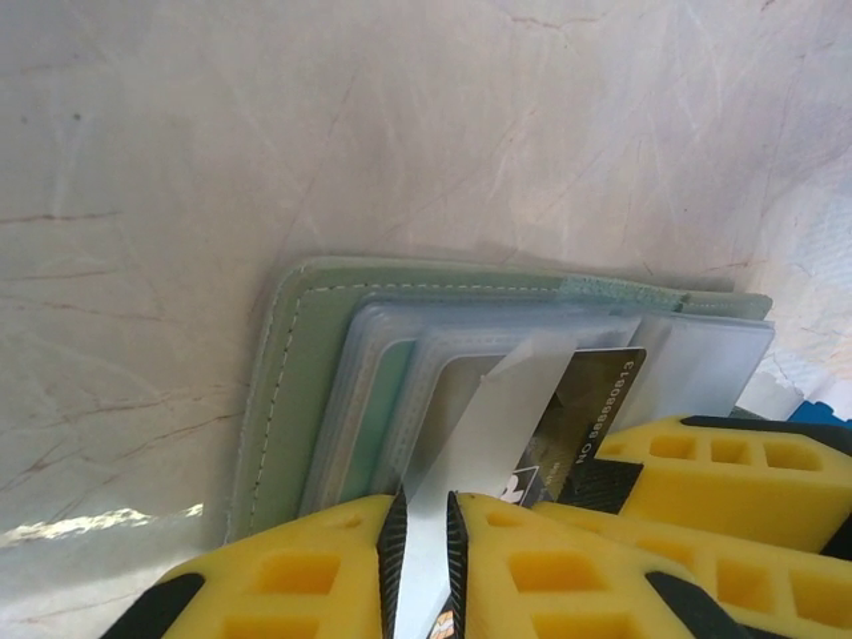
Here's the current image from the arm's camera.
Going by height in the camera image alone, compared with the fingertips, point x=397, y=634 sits lower.
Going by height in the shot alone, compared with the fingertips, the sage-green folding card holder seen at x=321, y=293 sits higher.
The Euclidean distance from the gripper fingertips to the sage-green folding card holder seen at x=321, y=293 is 4.6 cm.
